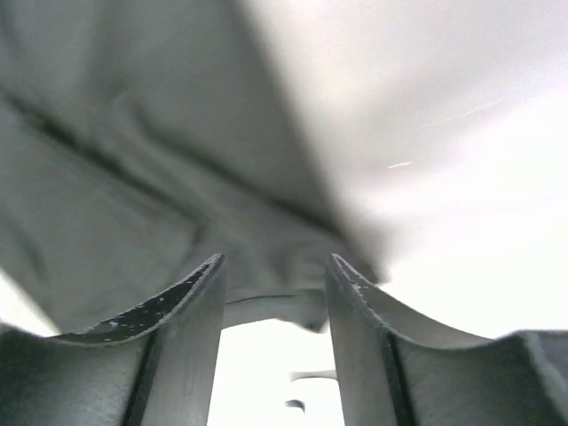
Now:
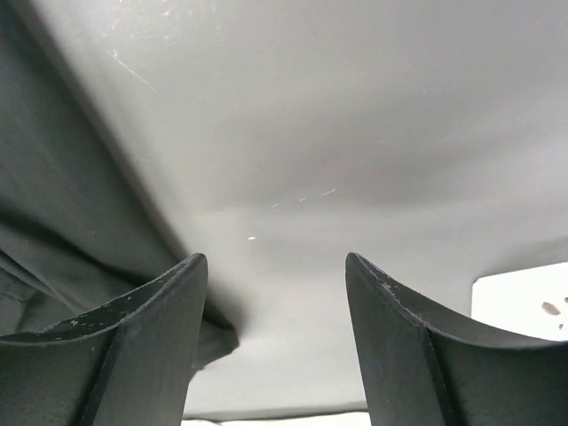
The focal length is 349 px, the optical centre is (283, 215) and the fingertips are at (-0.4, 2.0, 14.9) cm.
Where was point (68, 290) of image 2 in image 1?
[234, 219]
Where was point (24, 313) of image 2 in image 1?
[190, 247]
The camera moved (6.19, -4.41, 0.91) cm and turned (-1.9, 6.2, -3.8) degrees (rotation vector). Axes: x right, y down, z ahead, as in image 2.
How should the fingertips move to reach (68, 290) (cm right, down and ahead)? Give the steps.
Same point in image 1: (234, 219)
Lens distortion: small
Corrected for the turn = (234, 219) rotated by (1.9, -6.2, 3.8) degrees = (195, 203)
Shift in x = 195 − 68 = 127 px
Pixels from centre = 195 − 283 = -88 px
Depth = (focal length × move right − pixels from centre × move ahead) ÷ shift = (349 × 6.19 − (-88) × 0.91) ÷ 127 = (2160.31 − (-80.08)) ÷ 127 = 2240.39 ÷ 127 = 17.6 cm
Right of the camera ≈ -11.0 cm
Down from the camera ≈ 3.8 cm
Offset = (right, down, depth) − fingertips = (-11.0, 3.8, 17.6) − (-0.4, 2.0, 14.9) = (-10.6, 1.8, 2.7) cm
Between the fingers? no
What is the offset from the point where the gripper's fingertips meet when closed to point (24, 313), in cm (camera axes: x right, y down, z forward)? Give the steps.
Same point in image 1: (190, 247)
Lens distortion: small
Corrected for the turn = (190, 247) rotated by (1.9, -6.2, 3.8) degrees = (147, 229)
Shift in x = 147 − 24 = 123 px
Pixels from centre = 147 − 283 = -136 px
Depth = (focal length × move right − pixels from centre × move ahead) ÷ shift = (349 × 6.19 − (-136) × 0.91) ÷ 123 = (2160.31 − (-123.76)) ÷ 123 = 2284.07 ÷ 123 = 18.6 cm
Right of the camera ≈ -14.1 cm
Down from the camera ≈ 5.3 cm
Offset = (right, down, depth) − fingertips = (-14.1, 5.3, 18.6) − (-0.4, 2.0, 14.9) = (-13.7, 3.3, 3.7) cm
Between the fingers? no
